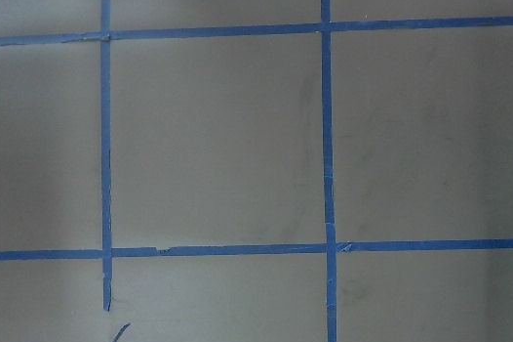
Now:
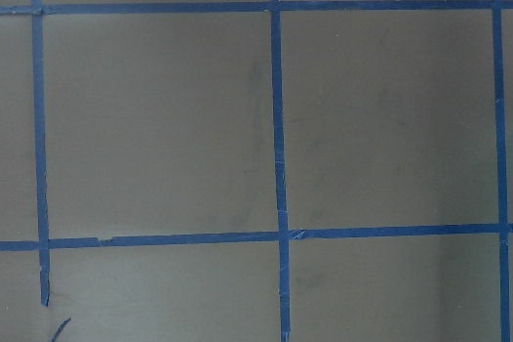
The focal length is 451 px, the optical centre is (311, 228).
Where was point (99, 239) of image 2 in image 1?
[158, 249]
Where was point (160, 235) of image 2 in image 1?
[214, 245]
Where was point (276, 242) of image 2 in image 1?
[324, 254]
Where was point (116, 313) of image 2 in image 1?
[172, 319]
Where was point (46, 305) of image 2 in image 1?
[107, 310]
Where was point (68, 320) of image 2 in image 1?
[128, 324]
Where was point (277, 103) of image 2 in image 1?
[326, 119]
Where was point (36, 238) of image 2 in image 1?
[100, 247]
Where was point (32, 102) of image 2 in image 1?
[100, 120]
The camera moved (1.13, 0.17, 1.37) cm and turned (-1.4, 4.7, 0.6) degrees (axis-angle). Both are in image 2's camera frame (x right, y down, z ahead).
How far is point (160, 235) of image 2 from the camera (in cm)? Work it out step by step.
In image 1: (214, 245)
Lens distortion: small
Without the rotation = (214, 245) rotated by (1.4, -4.7, -0.6) degrees = (175, 235)
Disparity in x = 175 − 160 = 15 px
Pixels from centre = 175 − 311 = -136 px
Depth = (focal length × move right − pixels from centre × move ahead) / disparity = (451 × 1.13 − (-136) × 1.37) / 15 = (509.63 − (-186.32)) / 15 = 695.95 / 15 = 46.4 cm
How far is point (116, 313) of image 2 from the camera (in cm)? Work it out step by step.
In image 1: (172, 319)
Lens distortion: small
Without the rotation = (172, 319) rotated by (1.4, -4.7, -0.6) degrees = (132, 312)
Disparity in x = 132 − 116 = 16 px
Pixels from centre = 132 − 311 = -179 px
Depth = (focal length × move right − pixels from centre × move ahead) / disparity = (451 × 1.13 − (-179) × 1.37) / 16 = (509.63 − (-245.23)) / 16 = 754.86 / 16 = 47.2 cm
